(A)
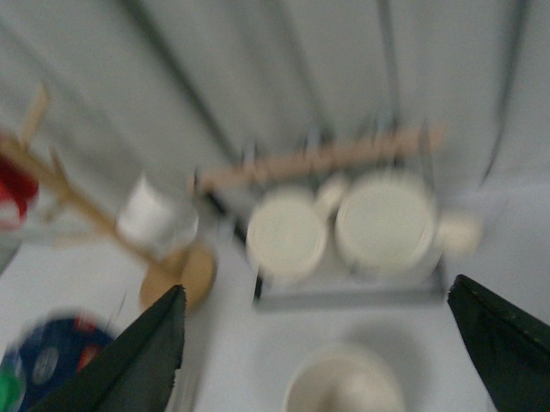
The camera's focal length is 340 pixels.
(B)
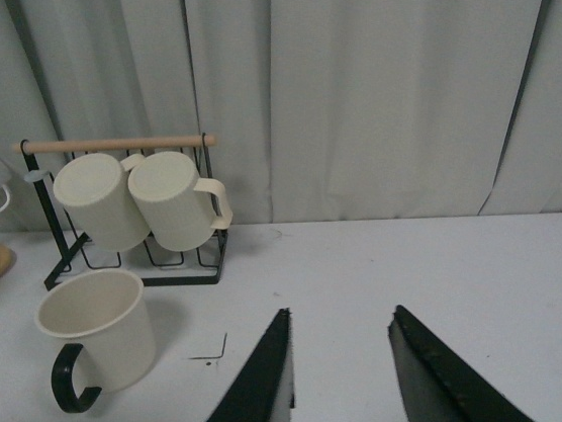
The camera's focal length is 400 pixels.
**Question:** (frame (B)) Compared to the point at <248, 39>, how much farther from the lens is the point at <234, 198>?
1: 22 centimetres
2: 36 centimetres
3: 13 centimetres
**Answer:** 3

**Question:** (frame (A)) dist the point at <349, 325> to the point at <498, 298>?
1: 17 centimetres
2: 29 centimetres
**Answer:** 2

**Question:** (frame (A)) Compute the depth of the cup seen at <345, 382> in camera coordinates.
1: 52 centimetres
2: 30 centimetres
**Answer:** 2

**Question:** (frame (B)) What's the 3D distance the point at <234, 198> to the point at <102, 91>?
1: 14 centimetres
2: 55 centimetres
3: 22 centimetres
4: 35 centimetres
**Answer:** 3

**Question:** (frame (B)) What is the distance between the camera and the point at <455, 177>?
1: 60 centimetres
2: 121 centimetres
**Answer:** 1

